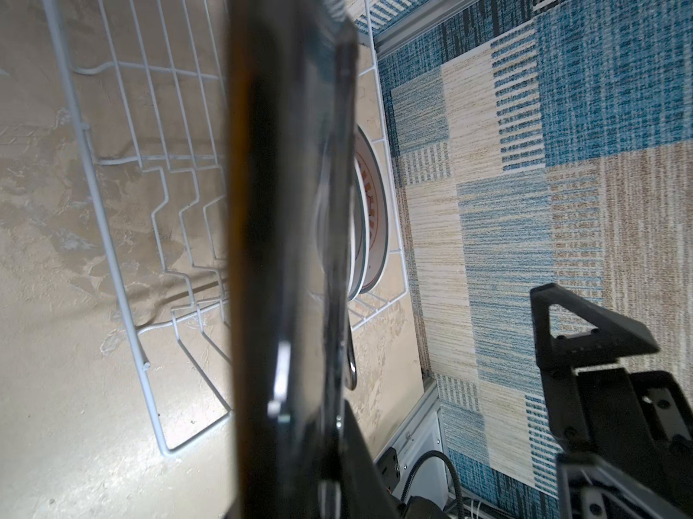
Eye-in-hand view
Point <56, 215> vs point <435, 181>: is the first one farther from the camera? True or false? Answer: false
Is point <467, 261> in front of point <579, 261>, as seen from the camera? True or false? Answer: false
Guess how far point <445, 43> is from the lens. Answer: about 56.6 cm
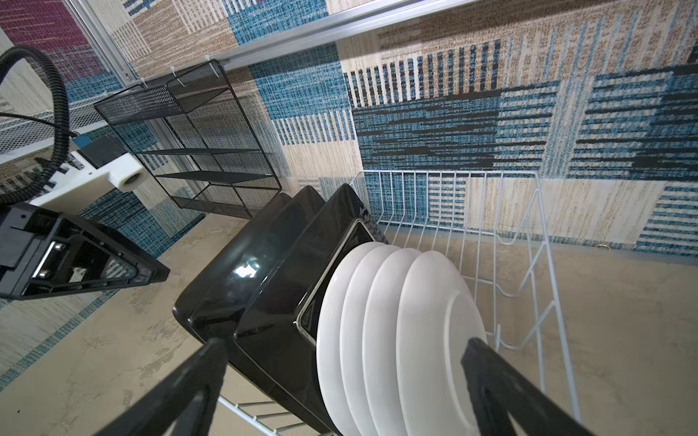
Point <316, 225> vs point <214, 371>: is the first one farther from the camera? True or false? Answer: true
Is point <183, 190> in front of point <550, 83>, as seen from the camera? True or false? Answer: false
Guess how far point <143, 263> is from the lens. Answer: about 23.9 cm
